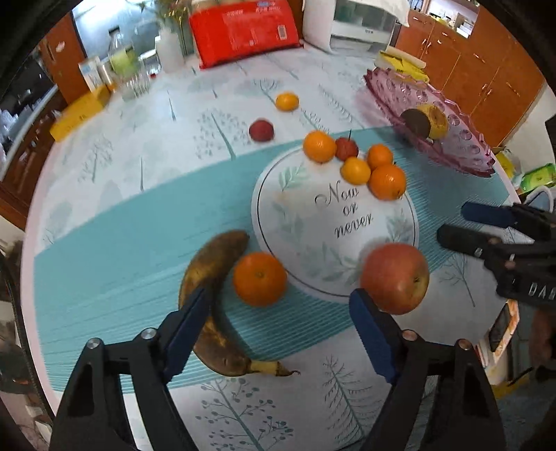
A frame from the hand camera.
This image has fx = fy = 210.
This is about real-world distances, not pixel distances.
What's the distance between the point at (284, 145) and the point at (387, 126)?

Approximately 196 millimeters

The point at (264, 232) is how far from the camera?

Approximately 214 millimeters

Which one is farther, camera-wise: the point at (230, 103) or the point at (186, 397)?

The point at (230, 103)

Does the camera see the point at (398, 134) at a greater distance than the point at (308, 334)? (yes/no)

Yes

